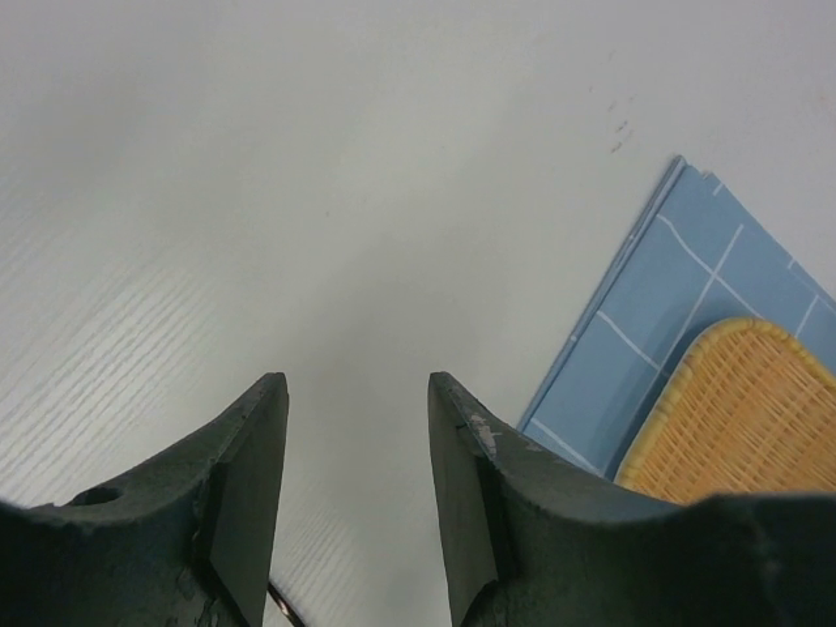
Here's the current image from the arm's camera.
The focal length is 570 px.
the woven tray at (756,427) left-right relation to gripper = Right
the woven tray at (756,427) offset from fingertips along pointing direction = 0.100 meters
